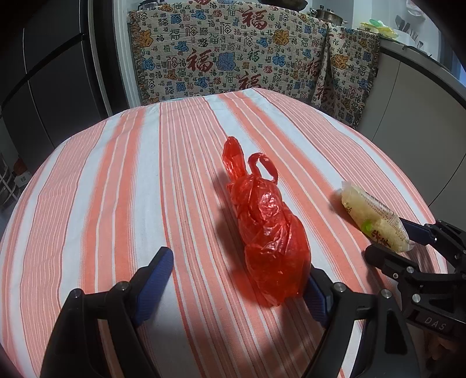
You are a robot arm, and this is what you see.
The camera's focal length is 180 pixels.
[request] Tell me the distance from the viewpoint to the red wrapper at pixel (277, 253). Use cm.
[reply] Estimated at 8.5cm.
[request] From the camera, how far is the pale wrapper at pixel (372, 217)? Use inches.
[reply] Roughly 4.6in from the viewpoint.
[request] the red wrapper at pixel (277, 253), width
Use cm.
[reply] Just about 3.2cm.
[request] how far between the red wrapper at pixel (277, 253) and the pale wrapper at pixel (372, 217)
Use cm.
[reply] I'd say 10.3cm.
